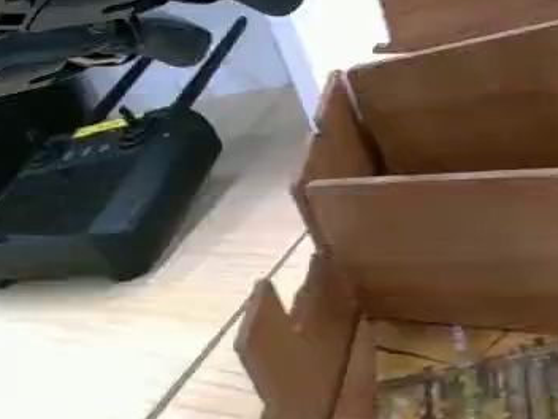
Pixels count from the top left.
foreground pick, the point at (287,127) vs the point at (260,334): The point at (260,334)
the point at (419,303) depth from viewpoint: 7.9 inches
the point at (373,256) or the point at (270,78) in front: The point at (373,256)
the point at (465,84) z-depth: 7.9 inches
